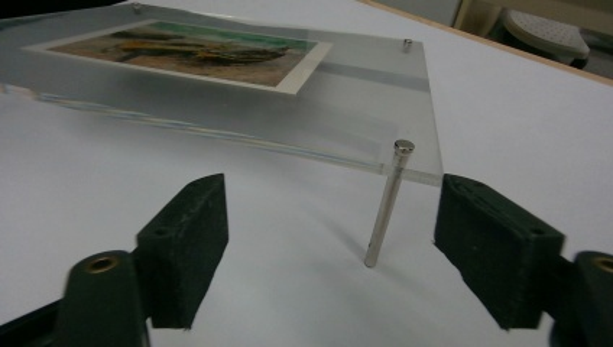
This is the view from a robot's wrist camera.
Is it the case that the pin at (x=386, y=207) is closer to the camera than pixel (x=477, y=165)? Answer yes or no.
Yes.
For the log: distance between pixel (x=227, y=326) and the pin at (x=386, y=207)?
89 mm.
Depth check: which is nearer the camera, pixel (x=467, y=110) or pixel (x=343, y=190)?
Pixel (x=343, y=190).
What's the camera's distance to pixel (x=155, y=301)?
67 mm.
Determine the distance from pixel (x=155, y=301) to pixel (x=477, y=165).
206 mm.
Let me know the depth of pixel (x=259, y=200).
188 mm.
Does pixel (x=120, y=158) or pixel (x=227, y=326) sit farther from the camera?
Pixel (x=120, y=158).
